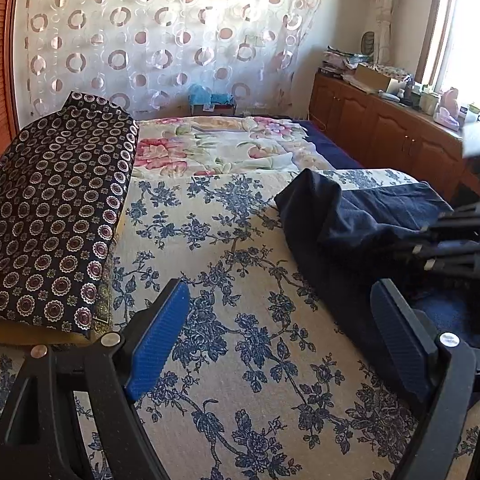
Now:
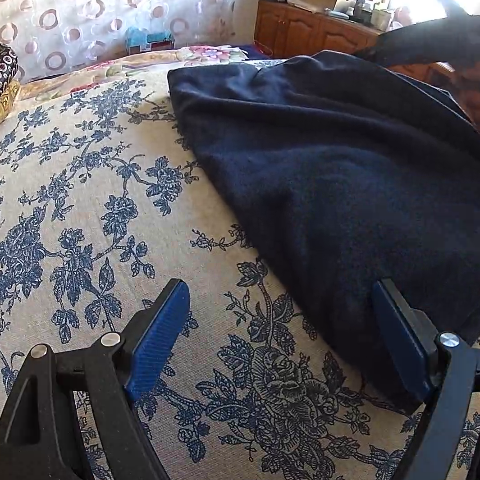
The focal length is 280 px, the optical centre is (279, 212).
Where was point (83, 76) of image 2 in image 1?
[153, 129]
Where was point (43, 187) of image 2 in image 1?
[203, 273]
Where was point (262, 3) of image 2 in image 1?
[318, 77]
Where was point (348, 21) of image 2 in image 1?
[398, 104]
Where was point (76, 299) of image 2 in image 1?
[262, 364]
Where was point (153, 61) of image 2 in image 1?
[220, 126]
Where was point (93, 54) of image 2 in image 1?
[156, 103]
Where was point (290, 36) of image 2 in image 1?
[343, 114]
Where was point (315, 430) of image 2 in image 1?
[403, 433]
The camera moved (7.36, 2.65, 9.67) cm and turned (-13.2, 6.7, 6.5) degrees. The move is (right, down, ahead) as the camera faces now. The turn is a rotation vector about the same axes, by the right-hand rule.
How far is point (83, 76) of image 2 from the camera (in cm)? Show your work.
In image 1: (153, 129)
Lens distortion: too large to triangulate
Estimated depth ≈ 81.4 cm
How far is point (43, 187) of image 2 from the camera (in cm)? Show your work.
In image 1: (203, 273)
Lens distortion: too large to triangulate
Estimated depth ≈ 14.4 cm
